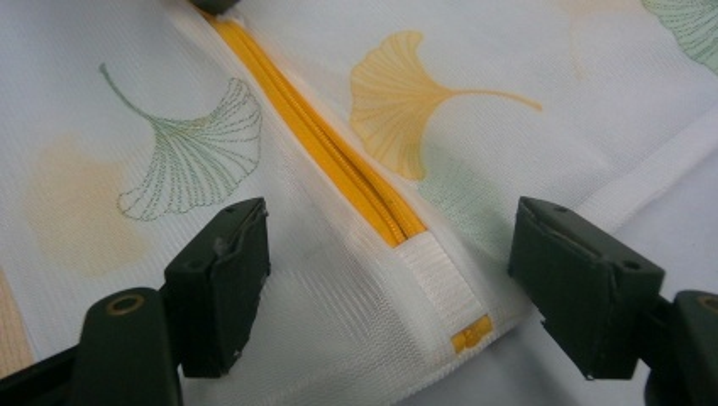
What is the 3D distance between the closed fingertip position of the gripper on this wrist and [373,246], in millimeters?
28

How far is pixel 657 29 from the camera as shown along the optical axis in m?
0.12

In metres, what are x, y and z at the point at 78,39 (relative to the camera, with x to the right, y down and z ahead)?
(-0.091, -0.053, 0.119)

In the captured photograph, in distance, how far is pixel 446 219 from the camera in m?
0.09

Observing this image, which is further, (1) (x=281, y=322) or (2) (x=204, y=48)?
(2) (x=204, y=48)

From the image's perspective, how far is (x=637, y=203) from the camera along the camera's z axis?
9.5 cm

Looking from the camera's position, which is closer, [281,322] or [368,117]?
[281,322]

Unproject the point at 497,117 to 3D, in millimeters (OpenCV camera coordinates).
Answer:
(40, -24, 105)

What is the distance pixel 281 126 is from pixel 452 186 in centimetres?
4.9

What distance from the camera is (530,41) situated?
0.12 metres

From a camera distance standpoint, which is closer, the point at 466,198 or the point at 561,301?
the point at 561,301

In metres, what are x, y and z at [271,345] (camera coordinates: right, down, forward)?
(-0.019, 0.032, 0.082)

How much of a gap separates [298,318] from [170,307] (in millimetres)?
30

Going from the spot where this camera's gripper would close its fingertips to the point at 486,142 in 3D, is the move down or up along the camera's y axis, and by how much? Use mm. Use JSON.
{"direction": "up", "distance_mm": 23}

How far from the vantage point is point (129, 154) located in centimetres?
10.2

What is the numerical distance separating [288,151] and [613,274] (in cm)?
7.6

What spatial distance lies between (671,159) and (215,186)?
0.407ft

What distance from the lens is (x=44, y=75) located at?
0.11 meters

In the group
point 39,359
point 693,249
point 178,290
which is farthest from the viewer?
point 693,249

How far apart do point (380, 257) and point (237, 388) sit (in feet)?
0.14

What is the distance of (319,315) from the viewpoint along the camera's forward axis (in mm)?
83

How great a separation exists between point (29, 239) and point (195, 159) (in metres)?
0.05

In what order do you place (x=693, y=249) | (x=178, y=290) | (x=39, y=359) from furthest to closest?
(x=693, y=249)
(x=39, y=359)
(x=178, y=290)

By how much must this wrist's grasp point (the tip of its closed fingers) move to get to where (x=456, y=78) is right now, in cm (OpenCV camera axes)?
(2.1, -4.5, 0.0)

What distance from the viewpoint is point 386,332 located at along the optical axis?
7.6 cm

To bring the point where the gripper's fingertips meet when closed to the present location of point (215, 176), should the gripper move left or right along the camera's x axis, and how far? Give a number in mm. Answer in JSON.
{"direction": "left", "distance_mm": 47}

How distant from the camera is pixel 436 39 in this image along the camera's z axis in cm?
12.1
